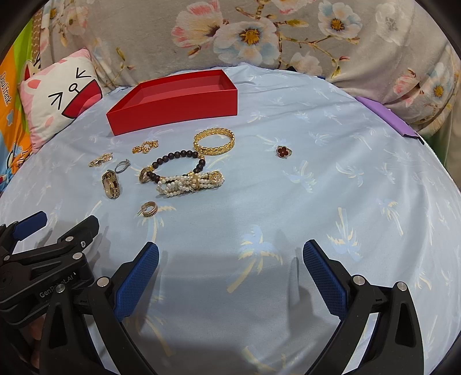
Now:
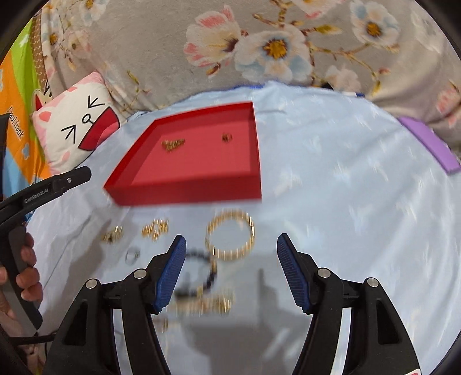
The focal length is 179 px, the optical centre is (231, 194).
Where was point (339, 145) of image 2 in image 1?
[299, 103]
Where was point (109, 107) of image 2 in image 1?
[94, 80]
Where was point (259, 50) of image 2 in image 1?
[236, 36]
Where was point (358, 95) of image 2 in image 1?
[319, 77]
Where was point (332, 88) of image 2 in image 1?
[296, 71]
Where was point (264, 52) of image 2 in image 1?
[240, 39]
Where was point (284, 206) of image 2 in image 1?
[256, 128]
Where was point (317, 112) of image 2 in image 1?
[281, 84]
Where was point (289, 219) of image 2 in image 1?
[260, 135]
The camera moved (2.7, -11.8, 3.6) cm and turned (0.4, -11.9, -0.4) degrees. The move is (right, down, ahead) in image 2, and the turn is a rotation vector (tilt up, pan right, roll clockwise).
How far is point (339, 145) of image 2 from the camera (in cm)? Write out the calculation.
In image 1: (299, 103)
Lens distortion: too large to triangulate
Estimated depth ≈ 28.5 cm
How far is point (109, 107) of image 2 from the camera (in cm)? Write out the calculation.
In image 1: (94, 80)
Lens distortion: too large to triangulate
Estimated depth ≈ 49.1 cm
